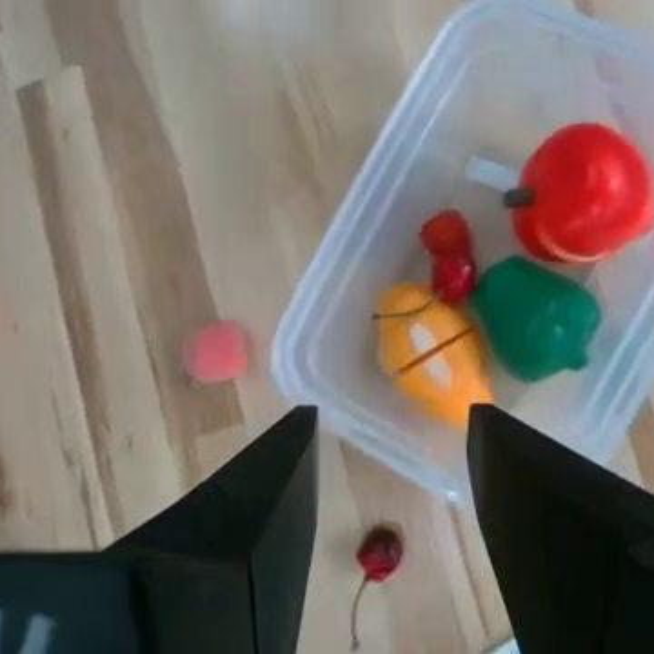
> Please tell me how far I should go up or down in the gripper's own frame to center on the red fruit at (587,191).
24 millimeters up
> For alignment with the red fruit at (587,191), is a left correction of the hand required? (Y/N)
N
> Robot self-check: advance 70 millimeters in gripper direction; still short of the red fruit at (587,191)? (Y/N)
Y
